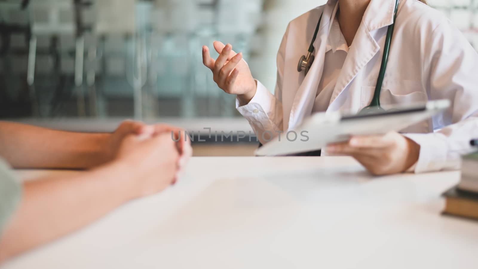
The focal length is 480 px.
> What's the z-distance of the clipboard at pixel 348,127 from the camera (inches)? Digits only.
27.3
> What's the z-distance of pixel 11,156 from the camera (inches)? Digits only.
32.4
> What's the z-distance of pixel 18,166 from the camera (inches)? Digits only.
33.0
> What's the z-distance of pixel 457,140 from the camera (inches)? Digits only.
35.4
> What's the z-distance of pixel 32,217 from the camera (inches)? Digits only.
22.5
